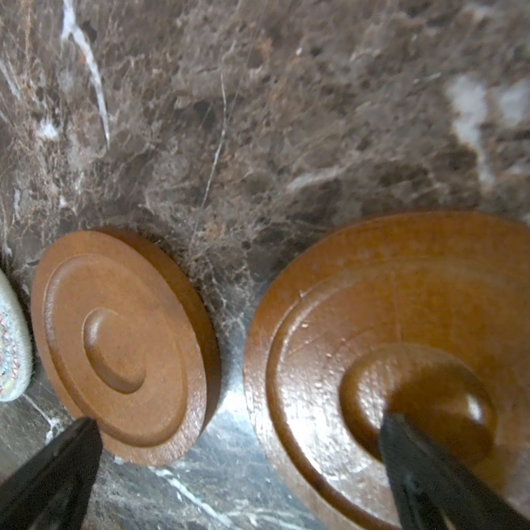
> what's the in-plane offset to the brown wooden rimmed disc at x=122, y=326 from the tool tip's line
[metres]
left 0.053 m and up 0.002 m
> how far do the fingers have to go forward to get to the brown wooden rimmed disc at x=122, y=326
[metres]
0.048 m
